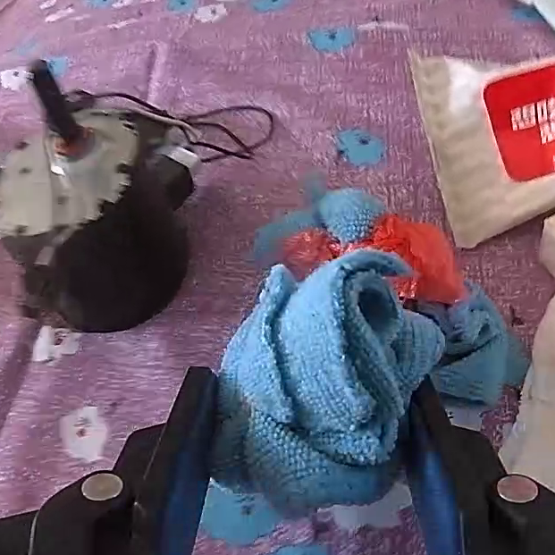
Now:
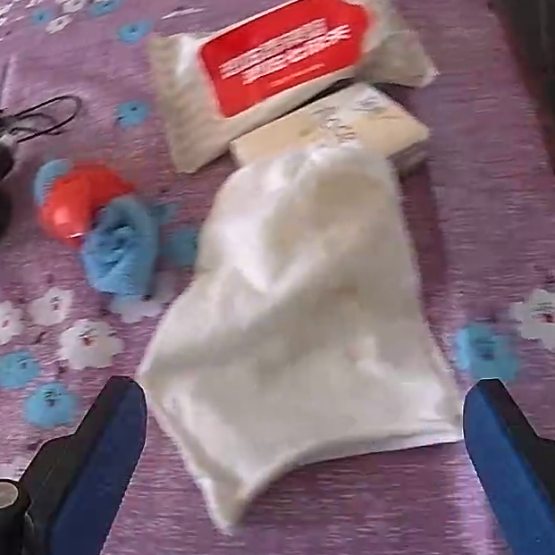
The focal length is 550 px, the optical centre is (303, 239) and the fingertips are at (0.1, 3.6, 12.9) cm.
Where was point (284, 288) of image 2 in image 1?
out of view
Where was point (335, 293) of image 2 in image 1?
out of view
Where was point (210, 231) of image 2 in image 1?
[552, 347]
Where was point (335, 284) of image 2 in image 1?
out of view
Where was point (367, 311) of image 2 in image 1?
out of view
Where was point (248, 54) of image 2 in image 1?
[544, 104]
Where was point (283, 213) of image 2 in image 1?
out of view
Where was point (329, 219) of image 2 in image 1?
out of view
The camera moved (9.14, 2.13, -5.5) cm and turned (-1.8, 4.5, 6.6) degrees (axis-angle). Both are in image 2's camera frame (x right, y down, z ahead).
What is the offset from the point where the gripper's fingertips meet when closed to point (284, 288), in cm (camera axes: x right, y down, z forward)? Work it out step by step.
Match in image 1: out of view, so can't triangulate
Depth by eye ≈ 16.6 cm
Right of the camera = (x - centre x) · depth / focal length = (284 - 303) · 16.6 / 550 = -0.6 cm
Down from the camera = (y - centre y) · depth / focal length = (288 - 239) · 16.6 / 550 = 1.5 cm
Offset = (right, down, depth) - fingertips = (-0.6, 1.5, 16.6) - (0.1, 3.6, 12.9) = (-0.7, -2.1, 3.7) cm
Between the fingers? no
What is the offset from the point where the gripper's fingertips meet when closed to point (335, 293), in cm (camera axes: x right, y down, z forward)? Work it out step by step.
Match in image 1: out of view, so can't triangulate
Depth by eye ≈ 16.6 cm
Right of the camera = (x - centre x) · depth / focal length = (335 - 303) · 16.6 / 550 = 1.0 cm
Down from the camera = (y - centre y) · depth / focal length = (293 - 239) · 16.6 / 550 = 1.6 cm
Offset = (right, down, depth) - fingertips = (1.0, 1.6, 16.6) - (0.1, 3.6, 12.9) = (0.9, -2.0, 3.7) cm
Between the fingers? no
